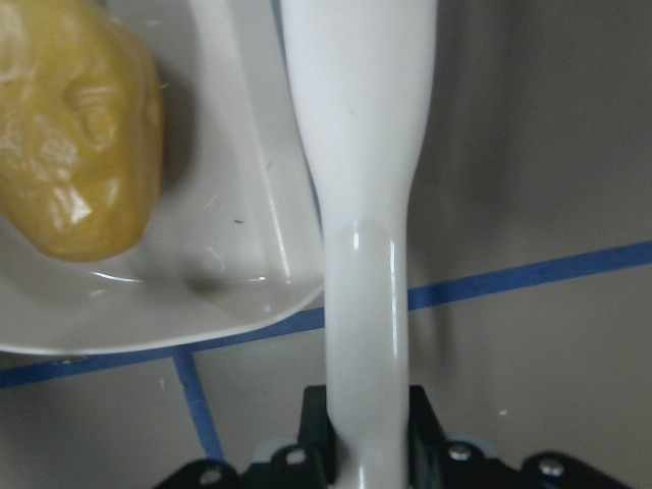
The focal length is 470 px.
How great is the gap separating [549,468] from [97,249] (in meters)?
0.15

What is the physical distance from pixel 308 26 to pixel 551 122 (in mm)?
117

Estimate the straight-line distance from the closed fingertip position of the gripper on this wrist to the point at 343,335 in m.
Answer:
0.05

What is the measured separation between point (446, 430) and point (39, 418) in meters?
0.21

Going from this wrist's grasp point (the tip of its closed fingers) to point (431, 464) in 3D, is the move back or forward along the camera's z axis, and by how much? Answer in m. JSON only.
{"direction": "back", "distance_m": 0.042}

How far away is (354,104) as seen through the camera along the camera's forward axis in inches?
4.60

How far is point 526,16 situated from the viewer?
0.18 metres

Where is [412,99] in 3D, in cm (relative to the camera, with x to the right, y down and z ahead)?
(2.1, -3.7, 12.0)

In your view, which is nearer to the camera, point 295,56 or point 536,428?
point 295,56

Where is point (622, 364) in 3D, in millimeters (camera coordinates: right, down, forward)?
(133, 53, 211)

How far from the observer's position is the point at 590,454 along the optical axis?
0.737ft

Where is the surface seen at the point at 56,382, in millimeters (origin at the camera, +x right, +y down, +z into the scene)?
(-136, 68, 237)

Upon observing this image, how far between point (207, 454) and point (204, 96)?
17.5 cm

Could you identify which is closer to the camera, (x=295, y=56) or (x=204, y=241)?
(x=295, y=56)

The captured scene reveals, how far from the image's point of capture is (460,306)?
210mm

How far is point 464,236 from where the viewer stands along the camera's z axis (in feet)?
0.66

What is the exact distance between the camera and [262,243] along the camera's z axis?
206mm

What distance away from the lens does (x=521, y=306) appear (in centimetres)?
20.8

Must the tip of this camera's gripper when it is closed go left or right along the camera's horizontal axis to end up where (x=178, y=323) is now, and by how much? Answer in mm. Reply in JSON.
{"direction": "left", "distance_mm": 74}

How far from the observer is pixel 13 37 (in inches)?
5.55

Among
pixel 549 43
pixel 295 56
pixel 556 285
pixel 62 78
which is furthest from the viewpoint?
pixel 556 285

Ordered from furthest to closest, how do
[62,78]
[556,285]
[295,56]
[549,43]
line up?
[556,285] → [549,43] → [62,78] → [295,56]

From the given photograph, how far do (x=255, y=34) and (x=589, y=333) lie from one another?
0.19 meters

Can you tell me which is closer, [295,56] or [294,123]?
[295,56]

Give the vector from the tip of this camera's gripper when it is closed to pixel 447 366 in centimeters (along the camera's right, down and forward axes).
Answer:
(4.3, -0.2, 5.8)

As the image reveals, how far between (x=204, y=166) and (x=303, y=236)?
0.05 meters

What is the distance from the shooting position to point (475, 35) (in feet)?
0.59
